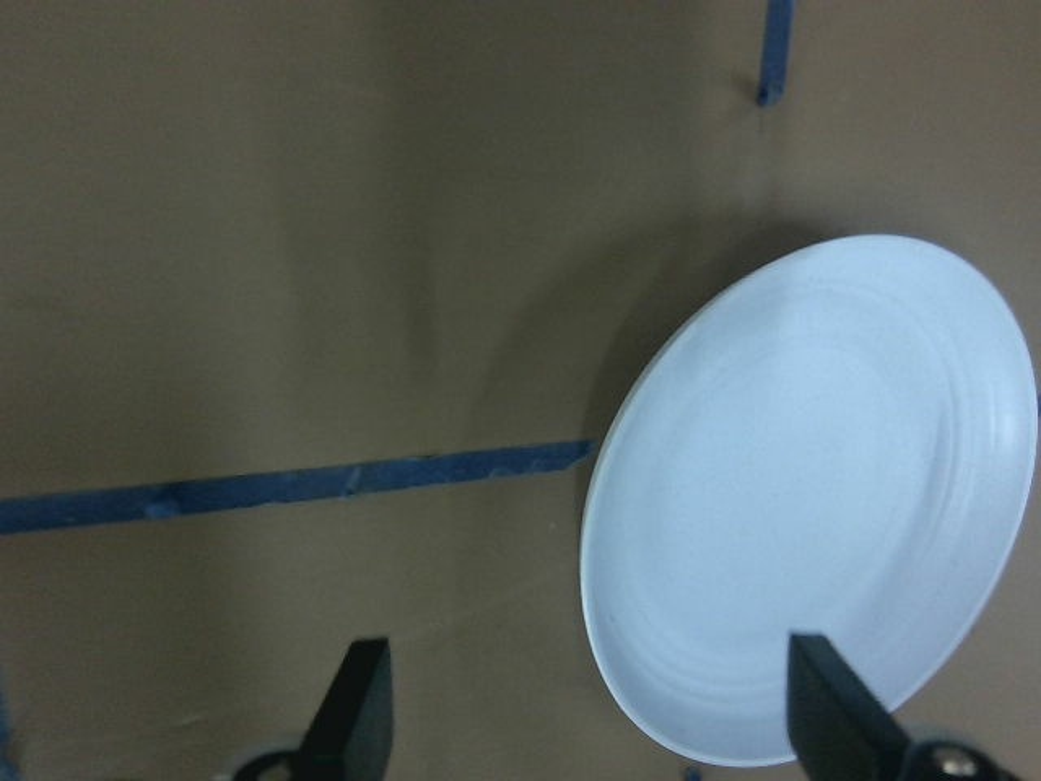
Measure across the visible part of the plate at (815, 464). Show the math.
Real span ≈ 20.1 cm
Opposite edges: (680, 752), (933, 245)
Span in the image = √((933 - 680)² + (752 - 245)²) = 567 px
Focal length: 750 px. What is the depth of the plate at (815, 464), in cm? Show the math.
Depth = focal length × real span / span in the image = 750 × 20.1 / 567 = 26.6 cm
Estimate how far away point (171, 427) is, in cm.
20.4
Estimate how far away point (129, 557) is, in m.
0.210
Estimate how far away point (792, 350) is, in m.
0.271
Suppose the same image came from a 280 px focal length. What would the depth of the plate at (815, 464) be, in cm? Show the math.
Depth = focal length × real span / span in the image = 280 × 20.1 / 567 = 9.9 cm
